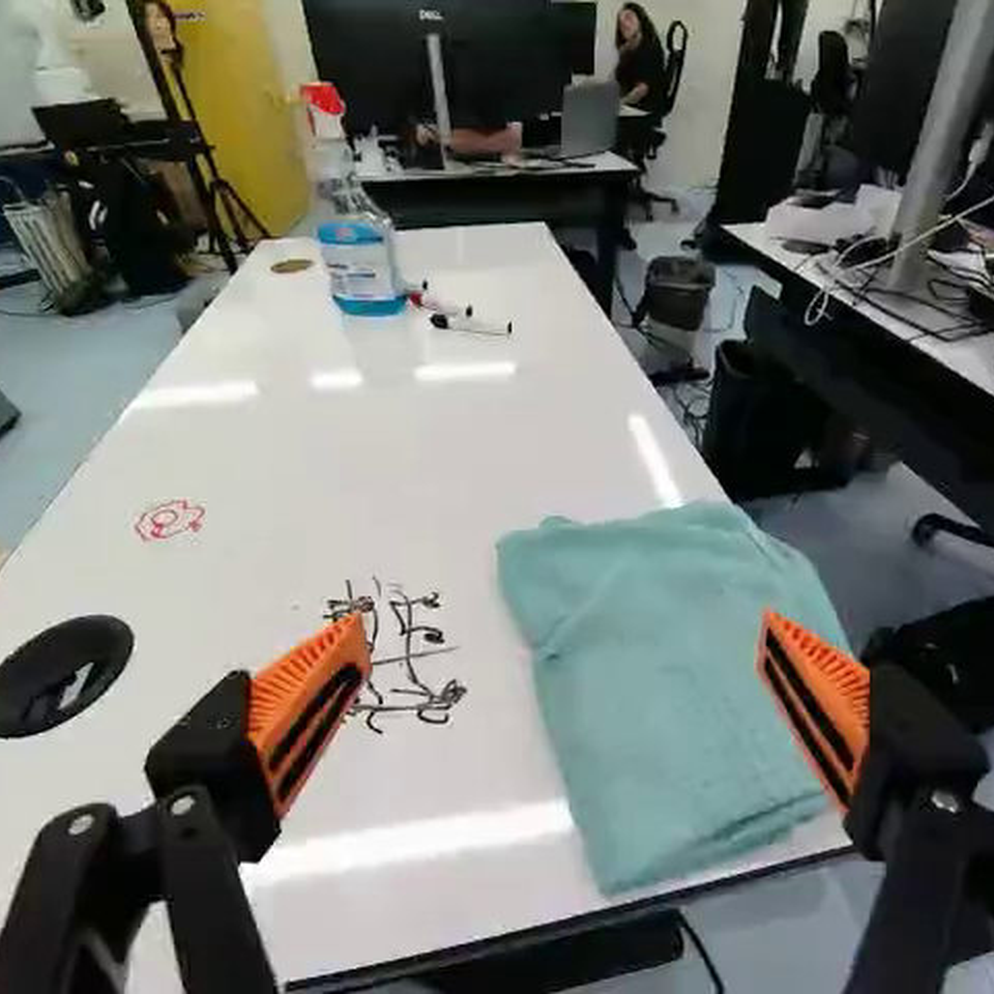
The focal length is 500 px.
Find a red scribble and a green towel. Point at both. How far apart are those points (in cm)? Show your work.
Red scribble: at (168, 518), depth ≈ 42.1 cm
Green towel: at (636, 611), depth ≈ 32.2 cm
Offset in the image plane ≈ 39.1 cm
Depth offset = 42.1 − 32.2 = 9.9 cm
Total distance = √(offset in the image plane² + depth offset²) = √(39.1² + 9.9²) = 40.3 cm
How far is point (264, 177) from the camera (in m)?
3.429
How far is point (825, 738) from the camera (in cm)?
13.6
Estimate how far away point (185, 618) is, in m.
0.345
